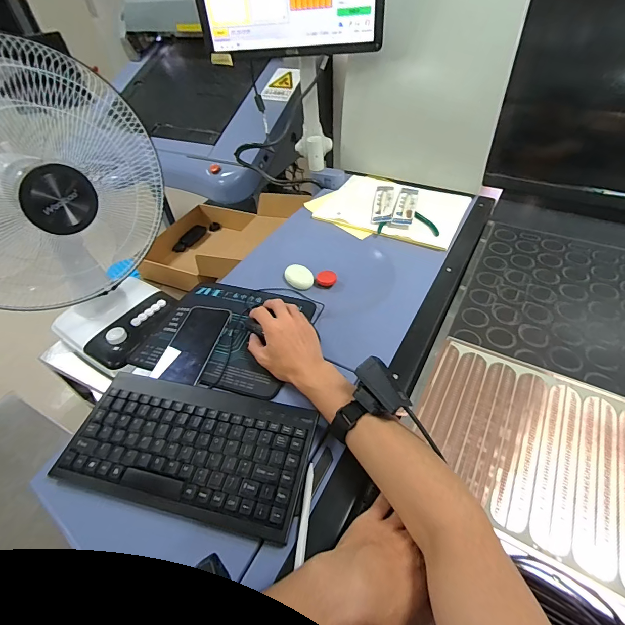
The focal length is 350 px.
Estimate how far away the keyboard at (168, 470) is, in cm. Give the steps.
Opposite edges: (70, 440), (299, 498)
True size across the line of sight ≈ 28.9 cm
Size in pixels = √((299 - 70)² + (498 - 440)²) = 236 px
Depth = focal length × true size / size in pixels = 350 × 28.9 / 236 = 42.9 cm
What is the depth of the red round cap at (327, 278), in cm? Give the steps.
Opposite edges: (315, 279), (337, 279)
True size across the line of sight ≈ 4.3 cm
Size in pixels = 337 - 315 = 22 px
Depth = focal length × true size / size in pixels = 350 × 4.3 / 22 = 68.4 cm
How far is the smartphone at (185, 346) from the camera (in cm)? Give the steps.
Opposite edges: (209, 308), (172, 382)
True size across the line of sight ≈ 13.1 cm
Size in pixels = √((209 - 172)² + (382 - 308)²) = 83 px
Depth = focal length × true size / size in pixels = 350 × 13.1 / 83 = 55.2 cm
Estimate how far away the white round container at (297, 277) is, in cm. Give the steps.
Opposite edges: (283, 277), (314, 277)
True size across the line of sight ≈ 6.2 cm
Size in pixels = 314 - 283 = 31 px
Depth = focal length × true size / size in pixels = 350 × 6.2 / 31 = 70.0 cm
